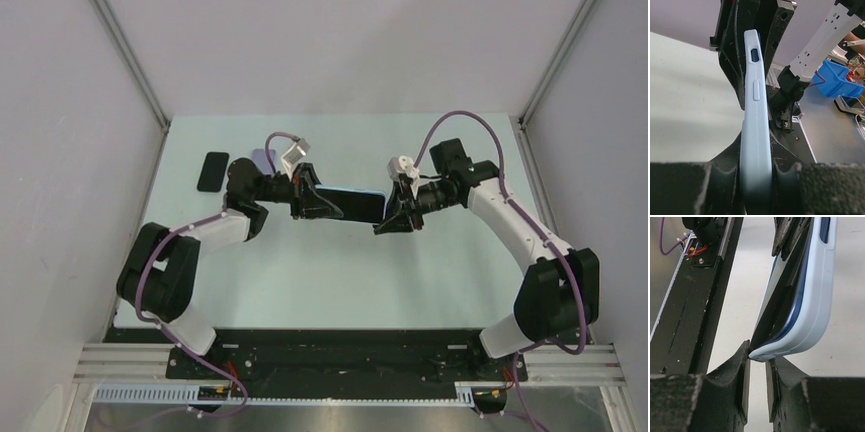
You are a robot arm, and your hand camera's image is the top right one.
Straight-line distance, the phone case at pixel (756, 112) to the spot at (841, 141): 663 mm.
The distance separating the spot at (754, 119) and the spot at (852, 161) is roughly 642 mm.
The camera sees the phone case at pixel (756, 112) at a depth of 92 mm.
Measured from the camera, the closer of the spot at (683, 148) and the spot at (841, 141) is the spot at (683, 148).
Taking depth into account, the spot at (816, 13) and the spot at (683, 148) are 705 mm apart.
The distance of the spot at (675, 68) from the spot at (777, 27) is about 418 mm.
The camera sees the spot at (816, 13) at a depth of 710 mm.
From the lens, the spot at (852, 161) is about 604 mm away.
